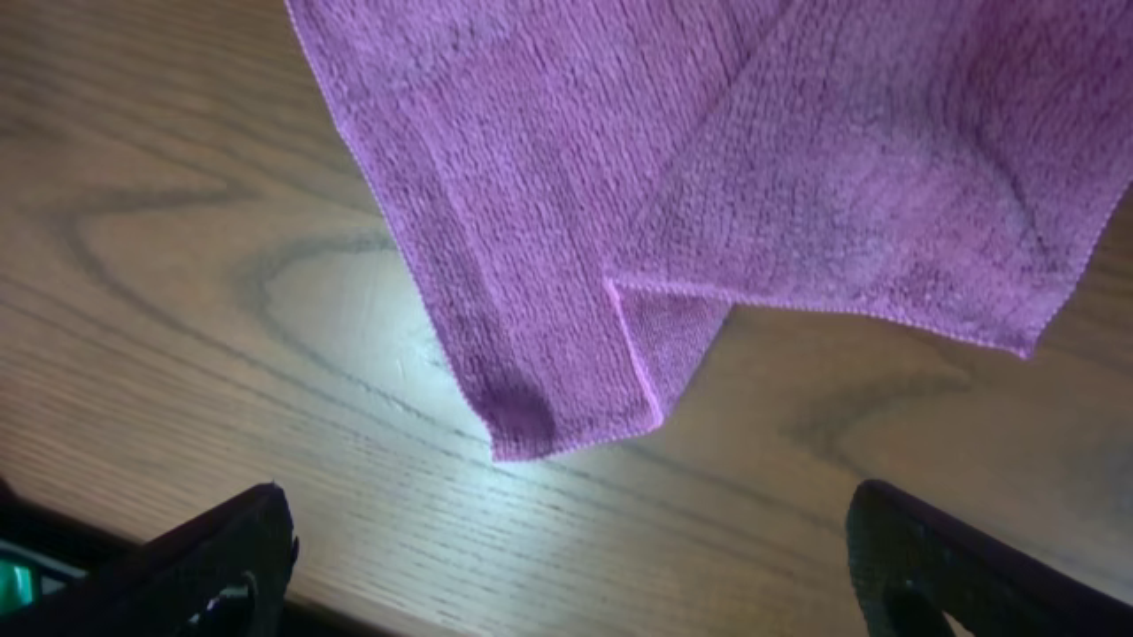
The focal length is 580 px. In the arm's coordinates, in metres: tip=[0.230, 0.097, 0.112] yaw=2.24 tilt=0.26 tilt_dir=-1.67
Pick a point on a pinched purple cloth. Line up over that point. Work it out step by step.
Pinched purple cloth: at (647, 161)
Going straight down, the gripper lands at: (623, 335)
Error right in the picture ≈ 0.005 m
Error up in the picture ≈ 0.060 m
Picture right, in the arm's axes = (cos(yaw), sin(yaw)) = (cos(2.24), sin(2.24)) = (-0.620, 0.784)
Picture up, in the arm's axes = (-sin(yaw), cos(yaw)) = (-0.784, -0.620)
Move = error right × picture right + error up × picture up = 0.005 × (-0.620, 0.784) + 0.060 × (-0.784, -0.620) = (-0.050, -0.033) m
New position = tip + move = (0.230, 0.097) + (-0.050, -0.033) = (0.180, 0.064) m
Length of the move = √((-0.050)² + (-0.033)²) = 0.060 m
Lined up already (within 0.02 m)? 0.060 ≥ 0.02, so no
